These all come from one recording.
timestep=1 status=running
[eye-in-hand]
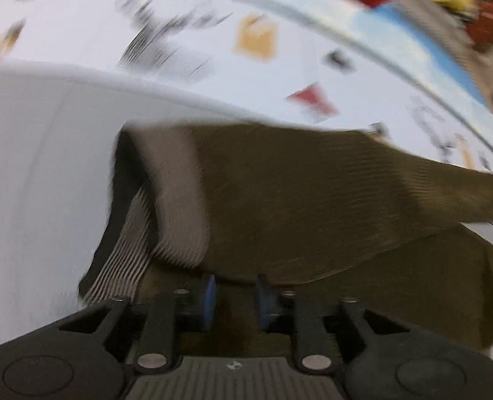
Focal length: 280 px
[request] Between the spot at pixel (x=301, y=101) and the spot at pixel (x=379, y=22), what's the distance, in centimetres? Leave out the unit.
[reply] 56.8
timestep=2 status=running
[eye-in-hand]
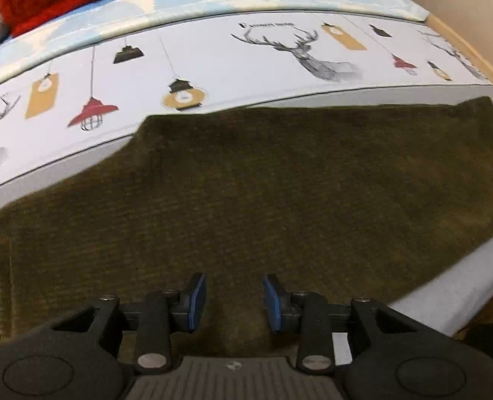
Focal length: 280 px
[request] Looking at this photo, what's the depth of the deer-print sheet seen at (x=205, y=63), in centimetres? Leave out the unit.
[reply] 41.9
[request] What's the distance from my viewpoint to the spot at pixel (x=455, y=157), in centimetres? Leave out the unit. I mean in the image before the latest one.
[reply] 51.8
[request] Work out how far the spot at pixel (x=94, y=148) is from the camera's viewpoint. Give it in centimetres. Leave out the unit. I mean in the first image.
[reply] 23.7
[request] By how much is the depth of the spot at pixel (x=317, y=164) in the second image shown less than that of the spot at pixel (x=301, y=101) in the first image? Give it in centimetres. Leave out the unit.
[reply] 6.1
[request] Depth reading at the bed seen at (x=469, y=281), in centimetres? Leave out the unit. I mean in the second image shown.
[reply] 25.3
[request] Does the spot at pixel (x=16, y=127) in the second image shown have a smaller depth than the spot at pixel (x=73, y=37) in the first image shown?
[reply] No
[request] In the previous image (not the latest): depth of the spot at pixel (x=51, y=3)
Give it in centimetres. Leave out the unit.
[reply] 28.0
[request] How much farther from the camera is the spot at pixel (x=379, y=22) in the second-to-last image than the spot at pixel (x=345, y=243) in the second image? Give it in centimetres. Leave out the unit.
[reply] 37.7
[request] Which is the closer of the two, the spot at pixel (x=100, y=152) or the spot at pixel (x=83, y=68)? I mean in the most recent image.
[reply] spot at pixel (x=100, y=152)
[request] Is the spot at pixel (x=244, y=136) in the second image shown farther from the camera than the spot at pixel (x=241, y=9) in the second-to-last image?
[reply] No
